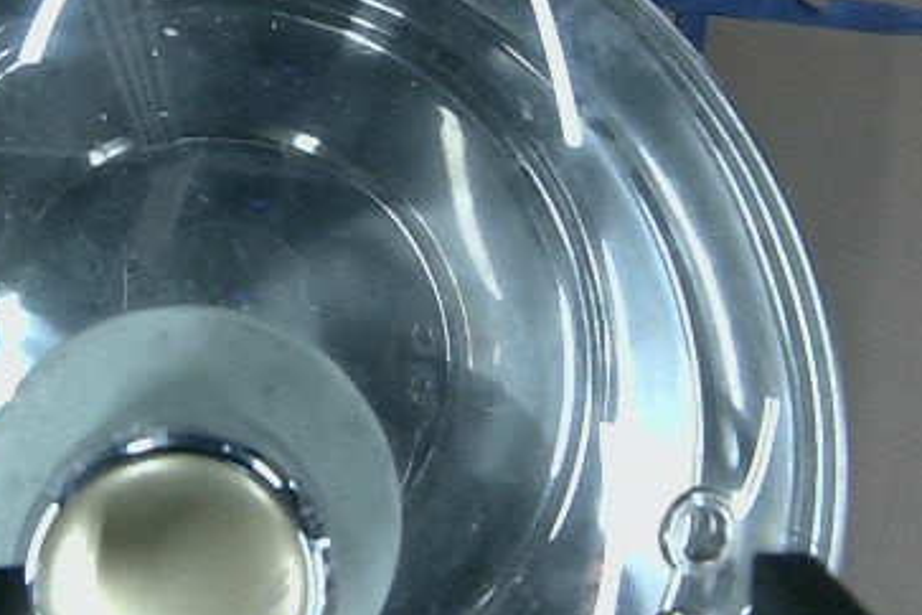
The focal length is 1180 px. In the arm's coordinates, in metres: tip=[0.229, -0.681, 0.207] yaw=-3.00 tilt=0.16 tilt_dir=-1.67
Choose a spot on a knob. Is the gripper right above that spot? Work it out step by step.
Knob: at (176, 575)
Where the gripper would land: (366, 536)
Offset right in the image ~ -0.028 m
Offset up in the image ~ 0.001 m
Image right, in the arm's axes = (cos(yaw), sin(yaw)) = (cos(-3.00), sin(-3.00)) = (-0.990, -0.141)
Image up, in the arm's axes = (-sin(yaw), cos(yaw)) = (0.141, -0.990)
Move = offset right * image right + offset up * image up = -0.028 * (-0.990, -0.141) + 0.001 * (0.141, -0.990) = (0.028, 0.003) m
Target = tip + move = (0.229, -0.681) + (0.028, 0.003) = (0.257, -0.678) m
Distance to move = sqrt(0.028**2 + 0.003**2) = 0.028 m
Lined up (within 0.02 m)? 0.028 >= 0.02, so no
